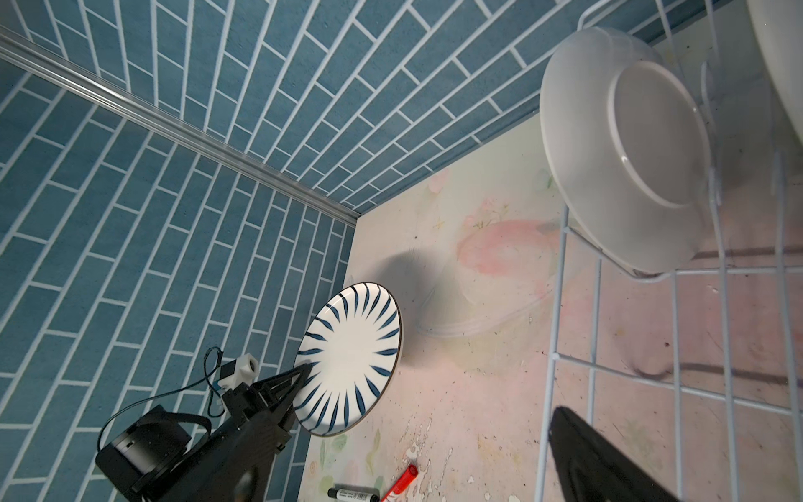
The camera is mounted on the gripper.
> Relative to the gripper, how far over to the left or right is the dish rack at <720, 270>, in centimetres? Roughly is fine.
24 centimetres right
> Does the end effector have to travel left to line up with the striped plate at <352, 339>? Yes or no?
yes
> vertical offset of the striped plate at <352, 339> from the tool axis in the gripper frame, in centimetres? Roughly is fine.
20 centimetres down
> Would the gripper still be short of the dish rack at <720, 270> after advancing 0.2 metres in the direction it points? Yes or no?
no
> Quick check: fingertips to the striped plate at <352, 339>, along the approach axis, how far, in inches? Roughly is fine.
11 inches
